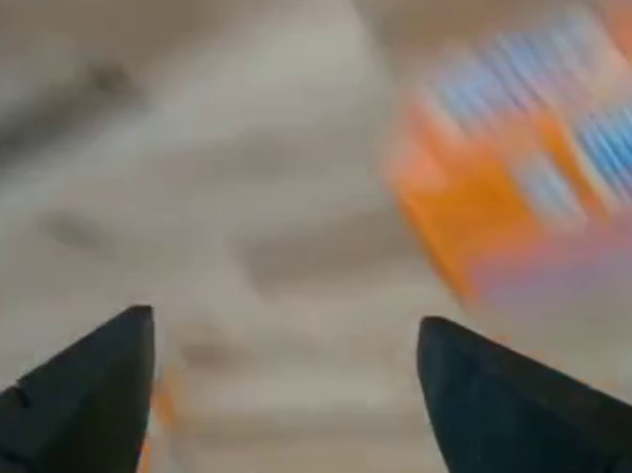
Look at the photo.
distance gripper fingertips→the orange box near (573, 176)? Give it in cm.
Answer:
20.0
